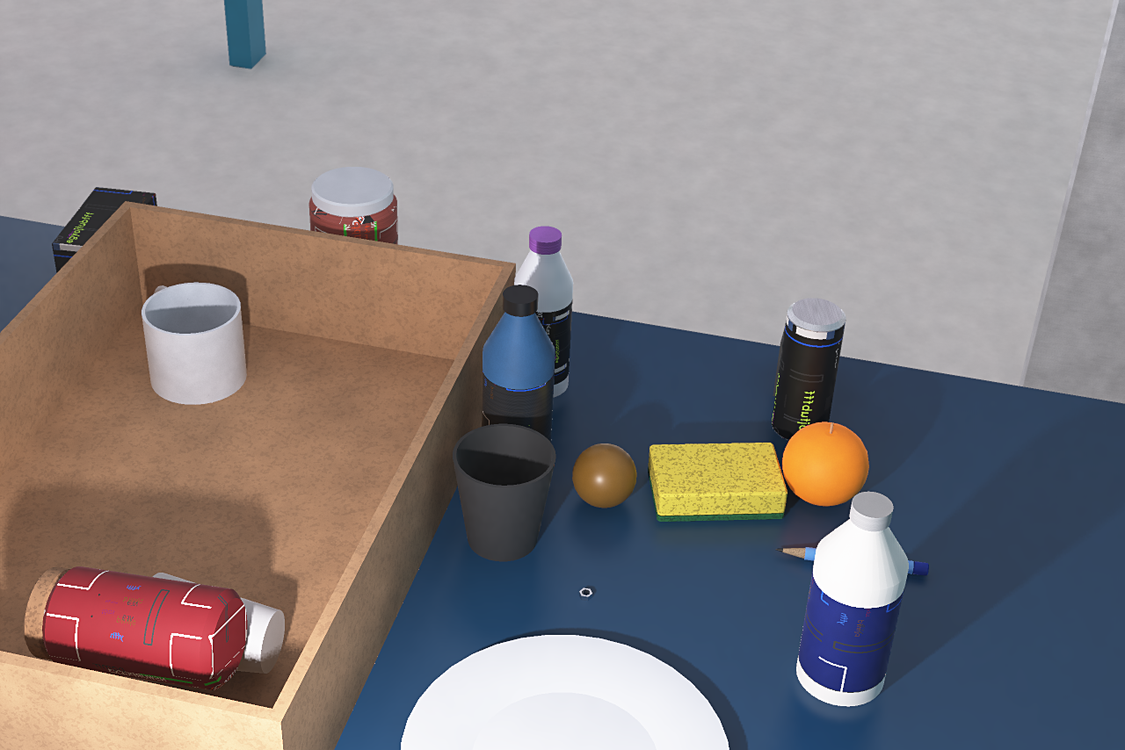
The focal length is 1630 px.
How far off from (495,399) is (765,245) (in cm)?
171.9

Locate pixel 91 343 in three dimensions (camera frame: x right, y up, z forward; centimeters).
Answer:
(-45.4, 3.0, 157.3)

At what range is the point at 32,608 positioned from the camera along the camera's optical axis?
116.6cm

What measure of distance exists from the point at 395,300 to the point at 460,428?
0.21 meters

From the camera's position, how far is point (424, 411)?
154.5cm

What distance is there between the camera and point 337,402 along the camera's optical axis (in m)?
1.55

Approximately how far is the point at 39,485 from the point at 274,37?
2.46 meters

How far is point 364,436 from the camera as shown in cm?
151.0

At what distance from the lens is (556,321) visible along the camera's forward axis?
5.003 feet

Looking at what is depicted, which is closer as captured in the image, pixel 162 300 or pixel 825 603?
pixel 825 603

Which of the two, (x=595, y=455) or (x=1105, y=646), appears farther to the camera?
(x=595, y=455)

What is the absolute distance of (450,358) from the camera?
161.6 cm

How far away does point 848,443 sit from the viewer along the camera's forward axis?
1.42 metres

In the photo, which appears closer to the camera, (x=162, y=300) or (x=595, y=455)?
(x=595, y=455)

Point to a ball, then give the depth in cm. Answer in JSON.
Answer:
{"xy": [604, 475], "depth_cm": 140.7}

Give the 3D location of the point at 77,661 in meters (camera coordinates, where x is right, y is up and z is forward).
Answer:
(-0.347, -0.205, 1.167)

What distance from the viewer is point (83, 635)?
1.15 metres

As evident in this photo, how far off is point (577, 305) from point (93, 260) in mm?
1390

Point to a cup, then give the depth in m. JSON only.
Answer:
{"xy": [503, 508], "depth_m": 1.335}
